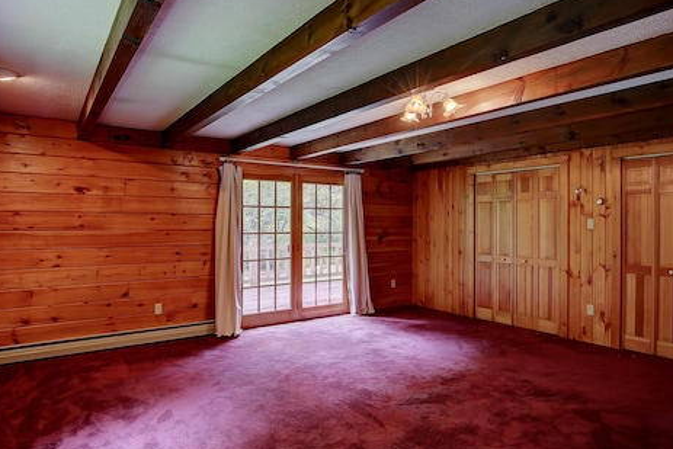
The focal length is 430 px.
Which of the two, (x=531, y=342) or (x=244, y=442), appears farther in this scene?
(x=531, y=342)

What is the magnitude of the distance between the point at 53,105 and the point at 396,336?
4104mm

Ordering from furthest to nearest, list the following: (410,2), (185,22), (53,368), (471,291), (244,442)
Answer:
(471,291)
(53,368)
(244,442)
(185,22)
(410,2)

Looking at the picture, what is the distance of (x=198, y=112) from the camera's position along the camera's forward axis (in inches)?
142

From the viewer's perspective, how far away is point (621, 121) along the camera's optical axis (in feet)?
13.0

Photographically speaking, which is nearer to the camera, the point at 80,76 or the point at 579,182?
the point at 80,76

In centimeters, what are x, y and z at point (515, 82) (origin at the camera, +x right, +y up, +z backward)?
(121, 96, -295)

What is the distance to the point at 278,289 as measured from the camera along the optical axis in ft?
18.3

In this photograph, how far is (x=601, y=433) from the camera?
2680 mm

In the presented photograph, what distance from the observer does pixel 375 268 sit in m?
6.51

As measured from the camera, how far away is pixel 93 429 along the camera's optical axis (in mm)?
2755

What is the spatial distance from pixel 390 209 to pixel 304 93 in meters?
3.61

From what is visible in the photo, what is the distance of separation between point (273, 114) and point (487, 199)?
3.28 metres

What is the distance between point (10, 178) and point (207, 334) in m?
2.49

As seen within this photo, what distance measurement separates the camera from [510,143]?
4.60 meters

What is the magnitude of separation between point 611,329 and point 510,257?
1.38m

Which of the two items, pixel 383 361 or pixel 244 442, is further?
pixel 383 361

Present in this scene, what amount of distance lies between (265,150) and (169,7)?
11.2ft

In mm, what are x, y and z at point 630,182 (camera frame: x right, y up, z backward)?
(3025, 432, -4454)

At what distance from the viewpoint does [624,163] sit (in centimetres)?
449

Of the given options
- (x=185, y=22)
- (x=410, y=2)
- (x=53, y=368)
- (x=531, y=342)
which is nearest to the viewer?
(x=410, y=2)

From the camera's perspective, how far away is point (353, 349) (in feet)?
14.8

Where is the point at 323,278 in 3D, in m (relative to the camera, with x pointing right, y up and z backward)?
(-0.18, -0.75, -6.00)
